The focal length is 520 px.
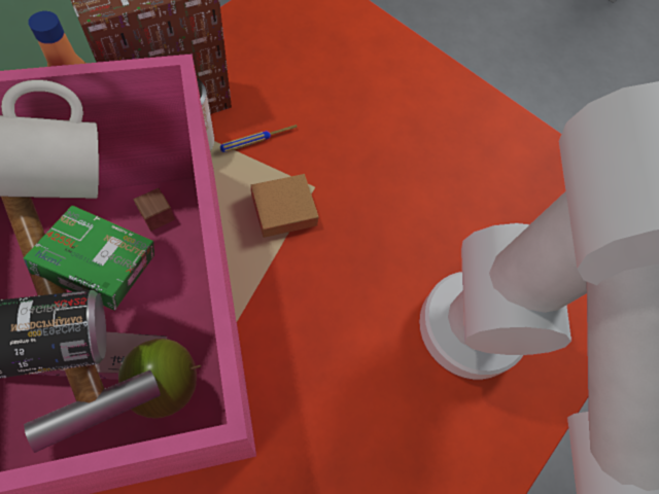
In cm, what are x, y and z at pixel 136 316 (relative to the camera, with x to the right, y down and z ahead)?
(-24.3, 8.8, 64.8)

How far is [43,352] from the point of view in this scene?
1.380 feet

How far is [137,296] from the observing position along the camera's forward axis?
2.163ft

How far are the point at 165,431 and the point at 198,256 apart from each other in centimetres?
22.3

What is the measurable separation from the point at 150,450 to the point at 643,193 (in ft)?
1.265

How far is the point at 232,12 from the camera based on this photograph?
2.938ft

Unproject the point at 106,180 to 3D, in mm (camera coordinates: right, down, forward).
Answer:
(-305, -91, 703)

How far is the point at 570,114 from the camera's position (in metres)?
1.822

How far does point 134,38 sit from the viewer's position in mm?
621

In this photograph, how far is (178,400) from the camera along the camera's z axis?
0.522 meters

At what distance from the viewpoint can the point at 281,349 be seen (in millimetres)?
652

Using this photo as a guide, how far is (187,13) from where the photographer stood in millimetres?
626

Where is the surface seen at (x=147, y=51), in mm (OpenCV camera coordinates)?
(-228, -245, 646)

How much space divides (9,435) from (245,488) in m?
0.271

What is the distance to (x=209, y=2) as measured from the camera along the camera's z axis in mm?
627

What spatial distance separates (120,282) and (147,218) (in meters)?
0.207
